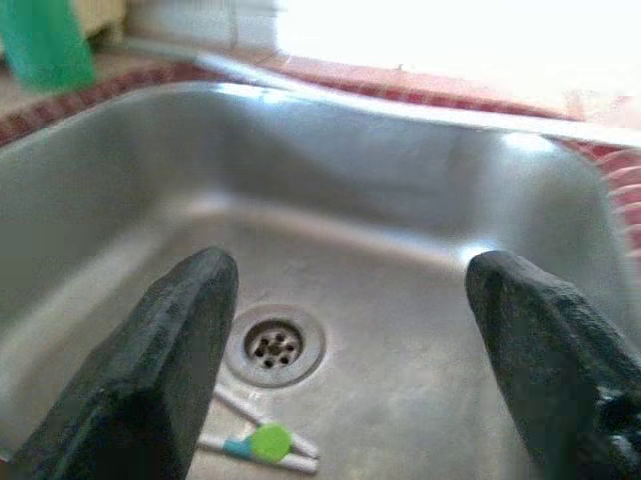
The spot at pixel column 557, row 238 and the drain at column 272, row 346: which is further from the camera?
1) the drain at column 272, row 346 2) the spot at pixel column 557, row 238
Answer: 1) the drain at column 272, row 346
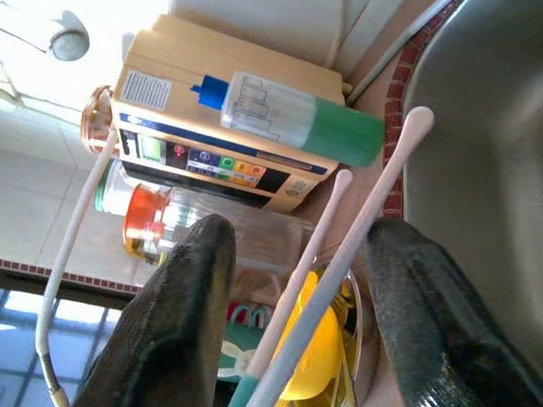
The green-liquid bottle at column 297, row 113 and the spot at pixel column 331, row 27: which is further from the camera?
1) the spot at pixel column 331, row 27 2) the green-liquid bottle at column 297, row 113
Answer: 1) the spot at pixel column 331, row 27
